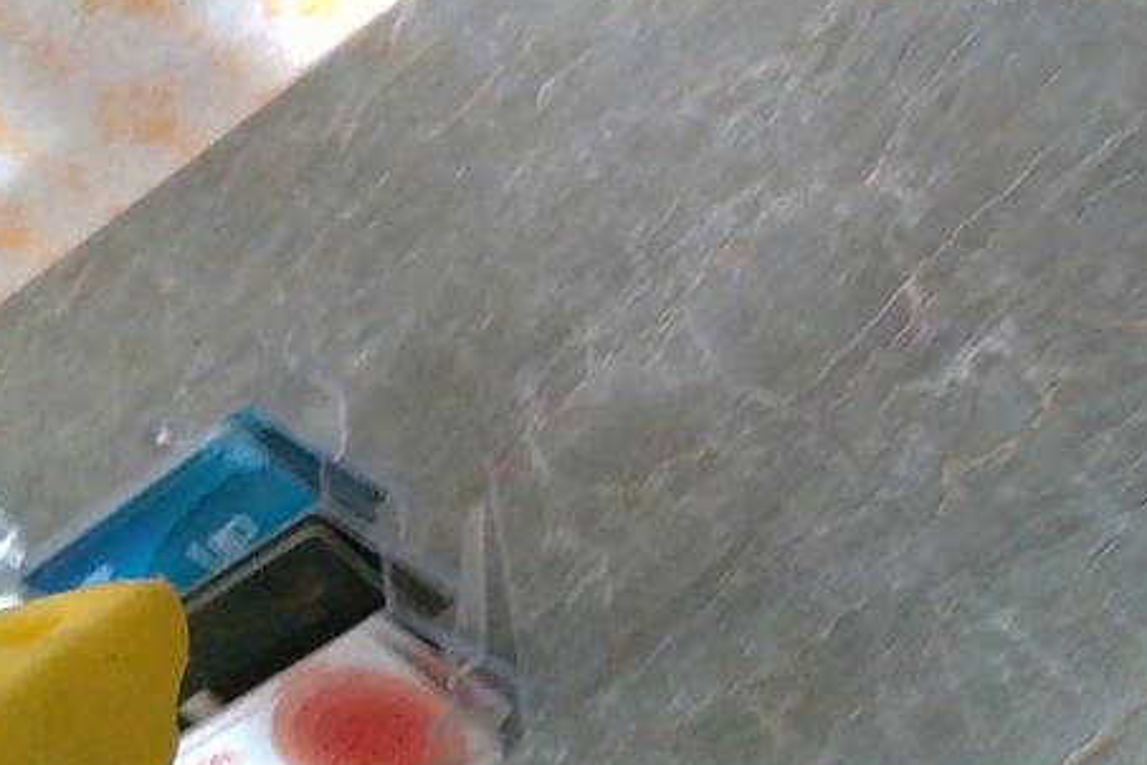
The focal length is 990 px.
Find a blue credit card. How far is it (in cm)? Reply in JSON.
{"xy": [251, 482], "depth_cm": 26.8}
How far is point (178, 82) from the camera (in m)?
0.588
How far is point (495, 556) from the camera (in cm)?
32.2
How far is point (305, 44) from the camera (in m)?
0.584
